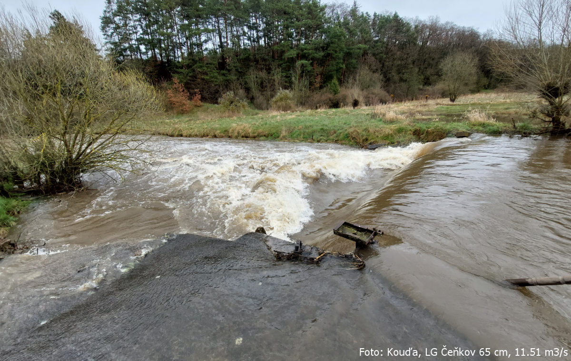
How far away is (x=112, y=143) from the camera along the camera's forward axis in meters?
8.90

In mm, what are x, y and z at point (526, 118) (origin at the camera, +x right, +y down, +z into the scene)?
(13546, -3510, 14023)

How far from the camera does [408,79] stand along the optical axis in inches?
1671

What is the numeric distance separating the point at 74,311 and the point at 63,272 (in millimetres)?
1270

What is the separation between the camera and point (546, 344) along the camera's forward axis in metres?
2.12

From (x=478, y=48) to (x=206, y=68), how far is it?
51.9m

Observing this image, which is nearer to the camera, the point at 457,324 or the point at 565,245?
the point at 457,324

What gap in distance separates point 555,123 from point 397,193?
403 inches

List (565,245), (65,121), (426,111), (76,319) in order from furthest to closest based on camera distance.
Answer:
(426,111)
(65,121)
(565,245)
(76,319)

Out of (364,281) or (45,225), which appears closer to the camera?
(364,281)

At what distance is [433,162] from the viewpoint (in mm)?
7785

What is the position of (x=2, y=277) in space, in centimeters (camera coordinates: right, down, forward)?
(-423, 145, 371)

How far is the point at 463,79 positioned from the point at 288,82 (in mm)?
22975

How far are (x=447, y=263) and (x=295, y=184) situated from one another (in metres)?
5.34

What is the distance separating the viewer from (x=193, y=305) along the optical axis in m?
2.84

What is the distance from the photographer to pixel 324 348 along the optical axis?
2197 millimetres

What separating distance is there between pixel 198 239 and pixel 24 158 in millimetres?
6798

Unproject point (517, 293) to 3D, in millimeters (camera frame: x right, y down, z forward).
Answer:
(2470, 1193, 2646)

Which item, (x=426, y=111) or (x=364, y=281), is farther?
(x=426, y=111)

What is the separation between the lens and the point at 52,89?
6.84 m

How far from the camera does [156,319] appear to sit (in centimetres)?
268

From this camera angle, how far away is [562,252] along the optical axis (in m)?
3.27

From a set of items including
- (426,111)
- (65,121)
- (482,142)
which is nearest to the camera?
(65,121)
